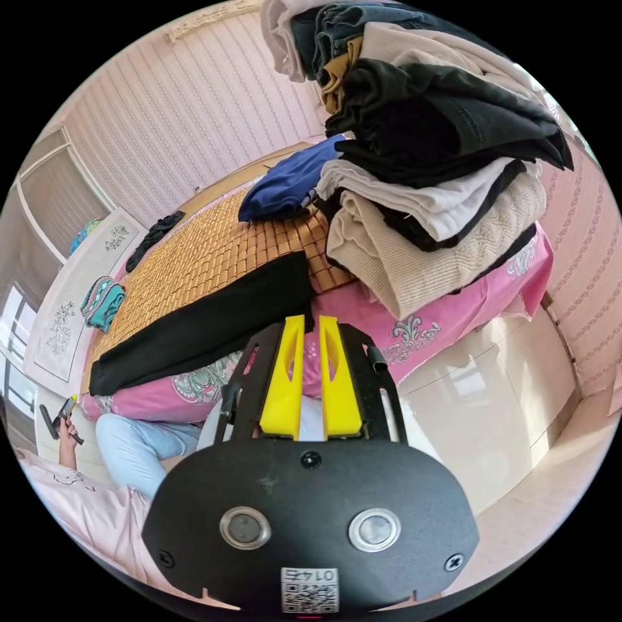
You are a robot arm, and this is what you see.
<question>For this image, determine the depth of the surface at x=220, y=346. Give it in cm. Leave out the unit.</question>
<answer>23.6</answer>
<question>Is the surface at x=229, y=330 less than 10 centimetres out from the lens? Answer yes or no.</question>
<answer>no</answer>
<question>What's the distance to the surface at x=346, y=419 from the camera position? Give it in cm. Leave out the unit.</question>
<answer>6.1</answer>
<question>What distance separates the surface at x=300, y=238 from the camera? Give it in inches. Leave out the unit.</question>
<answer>12.1</answer>
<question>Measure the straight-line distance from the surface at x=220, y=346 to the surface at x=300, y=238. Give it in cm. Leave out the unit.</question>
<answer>22.3</answer>
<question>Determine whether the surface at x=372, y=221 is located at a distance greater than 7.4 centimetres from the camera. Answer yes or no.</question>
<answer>yes</answer>
